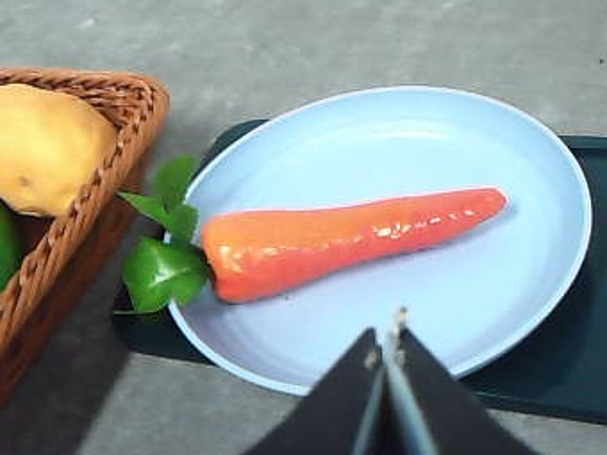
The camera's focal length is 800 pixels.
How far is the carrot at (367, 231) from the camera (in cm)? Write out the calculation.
True size ≈ 13.8 cm
Edges: (209, 263), (508, 203)
Size in the image = sqrt((508 - 209)^2 + (263 - 203)^2) = 305 px
Depth = focal length * true size / size in the image = 800 * 13.8 / 305 = 36.2 cm
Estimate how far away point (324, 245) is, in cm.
35.4
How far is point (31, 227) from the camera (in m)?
0.41
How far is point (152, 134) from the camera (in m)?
0.40
